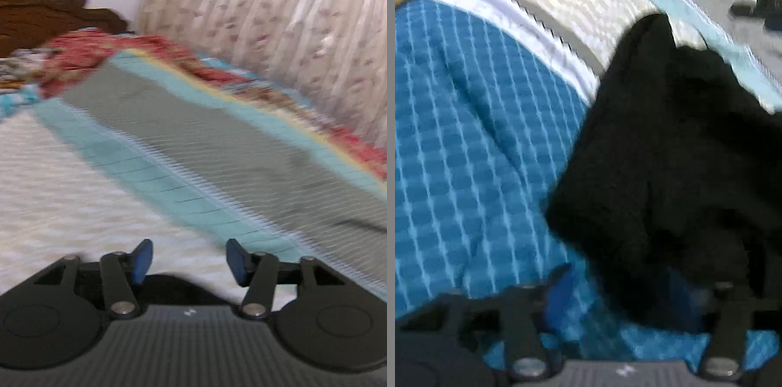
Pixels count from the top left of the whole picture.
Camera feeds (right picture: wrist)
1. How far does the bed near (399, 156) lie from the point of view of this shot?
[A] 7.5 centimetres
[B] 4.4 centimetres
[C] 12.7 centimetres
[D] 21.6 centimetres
C
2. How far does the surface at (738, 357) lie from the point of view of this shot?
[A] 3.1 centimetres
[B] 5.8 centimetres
B
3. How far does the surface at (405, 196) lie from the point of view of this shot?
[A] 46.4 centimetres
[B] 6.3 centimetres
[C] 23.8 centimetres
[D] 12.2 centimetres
D
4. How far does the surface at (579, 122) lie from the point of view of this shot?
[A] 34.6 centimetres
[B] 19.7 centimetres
B
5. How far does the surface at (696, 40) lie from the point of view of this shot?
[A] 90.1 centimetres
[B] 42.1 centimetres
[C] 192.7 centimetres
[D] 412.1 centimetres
B
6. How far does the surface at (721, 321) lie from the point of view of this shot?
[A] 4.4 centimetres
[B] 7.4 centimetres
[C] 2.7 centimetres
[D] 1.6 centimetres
B
